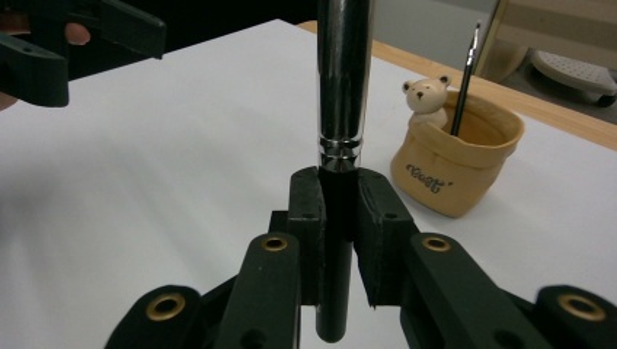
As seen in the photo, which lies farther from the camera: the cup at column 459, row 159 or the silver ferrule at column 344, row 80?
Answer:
The cup is further away.
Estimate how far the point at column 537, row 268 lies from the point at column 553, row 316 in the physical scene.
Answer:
Somewhere around 8.7 inches.
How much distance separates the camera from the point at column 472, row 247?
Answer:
9.5 inches from the camera.
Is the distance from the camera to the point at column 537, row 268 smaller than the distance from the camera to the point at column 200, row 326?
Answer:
no
